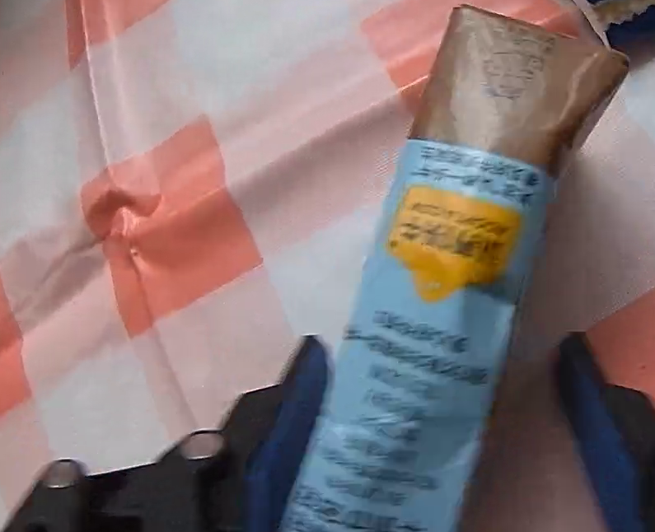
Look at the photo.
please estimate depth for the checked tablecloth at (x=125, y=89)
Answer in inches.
Approximately 6.5 inches.
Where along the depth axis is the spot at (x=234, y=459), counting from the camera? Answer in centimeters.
Approximately 8.2 centimeters.
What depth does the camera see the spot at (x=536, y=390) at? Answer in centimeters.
Approximately 11.5 centimeters.
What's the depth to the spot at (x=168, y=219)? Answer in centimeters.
Approximately 15.2 centimeters.
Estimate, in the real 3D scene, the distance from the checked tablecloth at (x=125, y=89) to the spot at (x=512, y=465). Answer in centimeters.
Approximately 17.2 centimeters.
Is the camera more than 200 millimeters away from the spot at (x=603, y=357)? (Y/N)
N.
